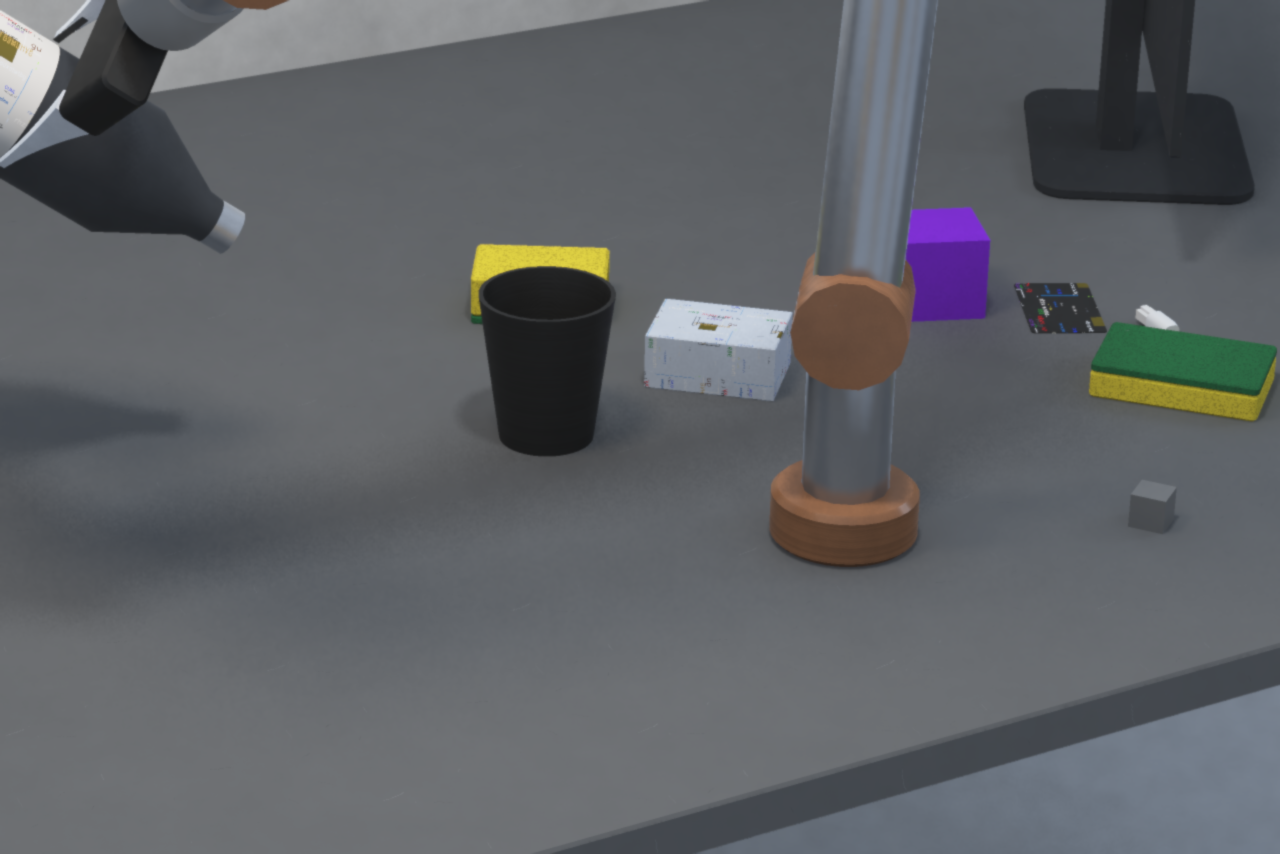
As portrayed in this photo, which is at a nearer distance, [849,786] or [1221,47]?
[849,786]

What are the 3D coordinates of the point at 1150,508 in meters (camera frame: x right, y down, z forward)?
(0.319, 0.051, 2.187)

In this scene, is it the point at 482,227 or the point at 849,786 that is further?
the point at 482,227

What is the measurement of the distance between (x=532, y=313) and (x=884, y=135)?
0.354 m

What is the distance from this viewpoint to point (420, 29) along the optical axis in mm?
2958

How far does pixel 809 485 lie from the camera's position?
2.153m

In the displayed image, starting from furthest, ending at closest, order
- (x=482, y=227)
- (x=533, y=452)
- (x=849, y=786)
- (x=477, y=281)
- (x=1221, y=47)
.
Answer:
1. (x=1221, y=47)
2. (x=482, y=227)
3. (x=477, y=281)
4. (x=533, y=452)
5. (x=849, y=786)

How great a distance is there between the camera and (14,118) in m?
2.091

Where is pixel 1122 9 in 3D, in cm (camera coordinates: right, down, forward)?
(37.3, -32.2, 270.1)

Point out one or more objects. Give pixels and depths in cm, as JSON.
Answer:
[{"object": "cube", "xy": [1152, 506], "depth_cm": 218.6}]

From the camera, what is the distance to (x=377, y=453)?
2.273 meters

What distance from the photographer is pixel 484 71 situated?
2917 mm

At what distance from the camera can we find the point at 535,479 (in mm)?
2244

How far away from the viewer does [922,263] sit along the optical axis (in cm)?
245.6

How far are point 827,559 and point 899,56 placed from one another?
0.322m

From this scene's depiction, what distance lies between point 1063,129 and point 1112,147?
5.5cm

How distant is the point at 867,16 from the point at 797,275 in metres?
0.552

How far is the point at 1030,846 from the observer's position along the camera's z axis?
10.526 feet
